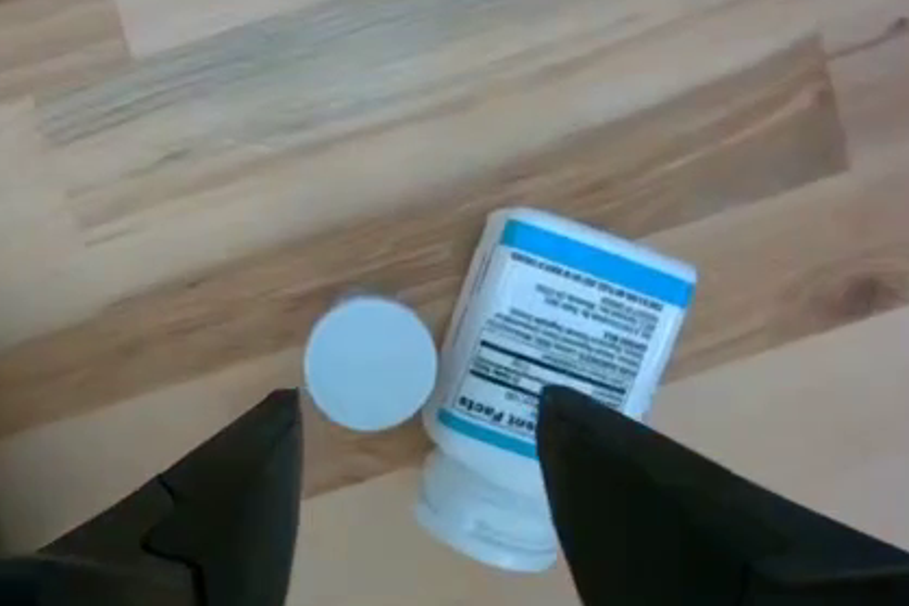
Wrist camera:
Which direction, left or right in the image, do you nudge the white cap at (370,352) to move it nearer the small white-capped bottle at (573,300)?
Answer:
right
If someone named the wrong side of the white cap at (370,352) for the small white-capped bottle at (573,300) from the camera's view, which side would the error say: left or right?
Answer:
left
